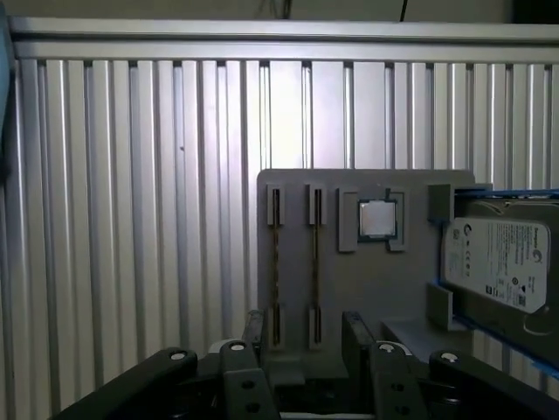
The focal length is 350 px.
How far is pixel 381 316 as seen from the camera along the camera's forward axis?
32.3 centimetres

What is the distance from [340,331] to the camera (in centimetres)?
31.9

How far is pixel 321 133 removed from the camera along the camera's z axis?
0.321 meters

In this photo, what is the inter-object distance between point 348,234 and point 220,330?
0.486 ft

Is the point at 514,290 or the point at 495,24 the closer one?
the point at 514,290

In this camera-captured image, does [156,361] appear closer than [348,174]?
Yes

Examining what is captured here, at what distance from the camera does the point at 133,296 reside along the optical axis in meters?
0.317

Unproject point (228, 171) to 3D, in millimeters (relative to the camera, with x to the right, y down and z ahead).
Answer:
(-48, -40, 318)

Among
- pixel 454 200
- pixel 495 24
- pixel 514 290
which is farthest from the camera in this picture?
pixel 495 24

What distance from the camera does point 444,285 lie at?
31.3cm

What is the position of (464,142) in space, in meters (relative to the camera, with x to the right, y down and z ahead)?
(0.177, -0.069, 0.329)

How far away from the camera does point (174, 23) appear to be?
305 millimetres

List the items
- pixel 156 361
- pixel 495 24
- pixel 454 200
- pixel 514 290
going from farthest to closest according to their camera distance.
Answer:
pixel 495 24 > pixel 454 200 > pixel 514 290 > pixel 156 361

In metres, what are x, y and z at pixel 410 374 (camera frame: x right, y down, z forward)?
(0.036, 0.044, 0.094)

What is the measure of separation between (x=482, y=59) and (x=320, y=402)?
34.1cm

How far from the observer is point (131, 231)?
315mm

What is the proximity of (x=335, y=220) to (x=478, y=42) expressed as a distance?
0.222 meters

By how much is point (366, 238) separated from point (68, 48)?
1.036ft

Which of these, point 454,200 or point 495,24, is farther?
point 495,24

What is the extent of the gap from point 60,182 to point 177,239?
0.384 feet

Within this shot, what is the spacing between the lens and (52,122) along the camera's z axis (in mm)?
308

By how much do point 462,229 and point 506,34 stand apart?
0.197 meters

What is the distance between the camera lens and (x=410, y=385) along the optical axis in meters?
0.088
